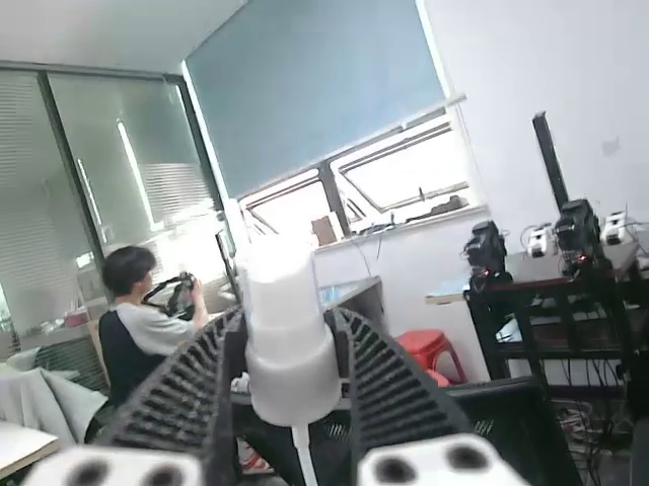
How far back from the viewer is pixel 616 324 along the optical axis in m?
0.950

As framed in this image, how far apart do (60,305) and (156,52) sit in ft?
5.133

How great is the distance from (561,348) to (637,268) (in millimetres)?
272

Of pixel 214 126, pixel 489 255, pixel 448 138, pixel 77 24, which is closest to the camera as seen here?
pixel 489 255

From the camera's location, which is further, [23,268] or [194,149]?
[194,149]

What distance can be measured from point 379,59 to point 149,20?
1.326m

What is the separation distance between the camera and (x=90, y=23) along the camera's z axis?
7.860 feet

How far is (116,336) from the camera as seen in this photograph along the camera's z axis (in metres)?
1.698

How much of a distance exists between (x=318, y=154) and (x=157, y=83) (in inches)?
51.07

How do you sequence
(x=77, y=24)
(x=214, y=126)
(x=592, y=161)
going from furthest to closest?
(x=214, y=126) > (x=77, y=24) > (x=592, y=161)

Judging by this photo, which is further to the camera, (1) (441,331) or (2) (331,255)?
(2) (331,255)

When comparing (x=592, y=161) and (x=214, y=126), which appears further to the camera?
(x=214, y=126)

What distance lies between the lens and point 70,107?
2.667m

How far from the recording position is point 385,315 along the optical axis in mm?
2231

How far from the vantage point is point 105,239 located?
8.583 ft

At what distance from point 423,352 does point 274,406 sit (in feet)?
5.799

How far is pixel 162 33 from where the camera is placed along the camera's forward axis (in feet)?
8.633

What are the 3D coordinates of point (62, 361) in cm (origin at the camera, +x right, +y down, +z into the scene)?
(-132.8, 64.4, 239.0)

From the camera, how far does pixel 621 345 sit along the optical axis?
0.957 metres

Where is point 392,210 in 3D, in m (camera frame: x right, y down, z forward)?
(0.353, -0.132, 2.174)

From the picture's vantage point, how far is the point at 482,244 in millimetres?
1092

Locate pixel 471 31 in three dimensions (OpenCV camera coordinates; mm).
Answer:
(585, -791, 1768)

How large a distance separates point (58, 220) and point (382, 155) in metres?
1.787
